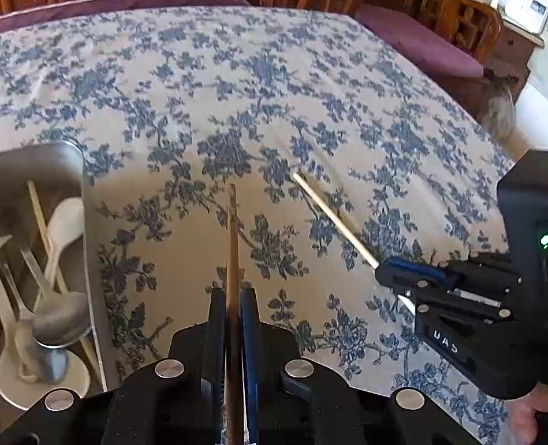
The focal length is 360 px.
[request] Order the spot at x=114, y=0 and the spot at x=465, y=97 by distance to the camera: which is closest?
(A) the spot at x=465, y=97
(B) the spot at x=114, y=0
[reply] B
[request] i need the depth for the spot at x=401, y=187
(A) 64.2 cm
(B) 18.5 cm
(C) 34.5 cm
(D) 9.9 cm
[reply] C
[request] Looking at this photo, what's the depth of the spot at x=403, y=78?
(A) 13.6 cm
(B) 53.7 cm
(C) 6.8 cm
(D) 27.0 cm
[reply] B
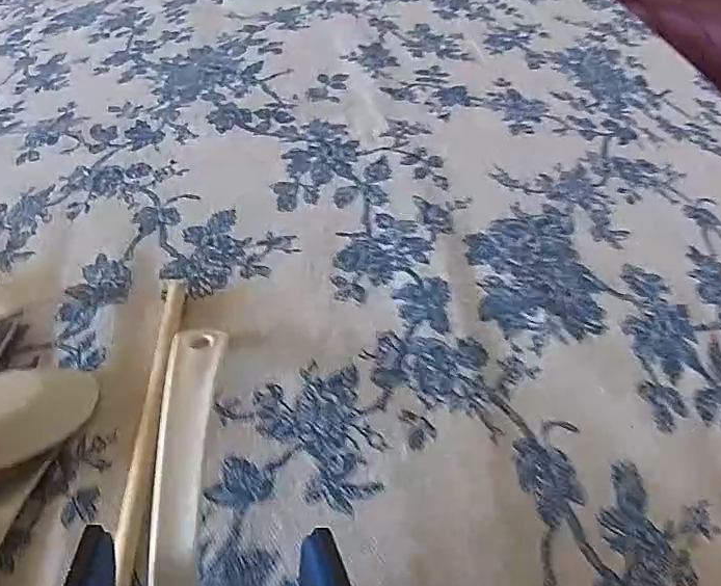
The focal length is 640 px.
[request] Order the spot at x=222, y=154 and the spot at x=584, y=303 by distance to the camera: which is closest?
(A) the spot at x=222, y=154
(B) the spot at x=584, y=303
[reply] B
[request] i need the depth for the spot at x=377, y=48
(A) 65.0 cm
(B) 35.2 cm
[reply] B
[request] Looking at this photo, what's the depth of the spot at x=522, y=499?
(A) 15.7 cm
(B) 7.5 cm
(C) 3.6 cm
[reply] A
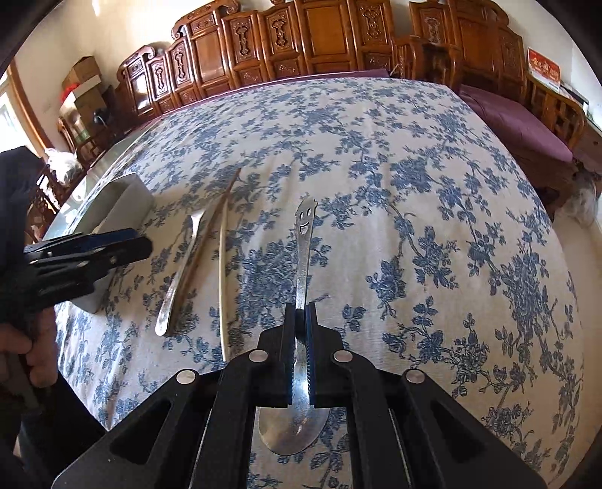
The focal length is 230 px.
[request] Order the spot at x=332, y=73 and the spot at x=458, y=257 by distance to the camera: which is closest?
(A) the spot at x=458, y=257
(B) the spot at x=332, y=73
[reply] A
[request] i need the depth for the spot at x=273, y=228
(A) 44.3 cm
(B) 21.6 cm
[reply] B
[request] Looking at this photo, what's the depth of the spot at x=183, y=237?
(A) 23.6 cm
(B) 15.2 cm
[reply] A
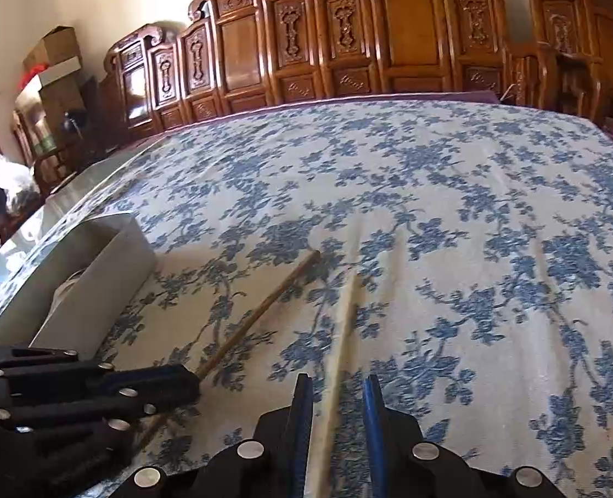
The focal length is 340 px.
[request] Order the spot at x=583, y=173 and the spot at x=134, y=329 by distance to the camera: which is closest?
(A) the spot at x=134, y=329
(B) the spot at x=583, y=173
[reply] A
[request] i need the depth for the spot at x=451, y=63
(A) 100.4 cm
(B) 60.4 cm
[reply] A
[request] Looking at this photo, what's the depth of the spot at x=191, y=284?
(A) 9.4 cm
(B) 5.6 cm
(C) 26.4 cm
(D) 15.8 cm
[reply] C
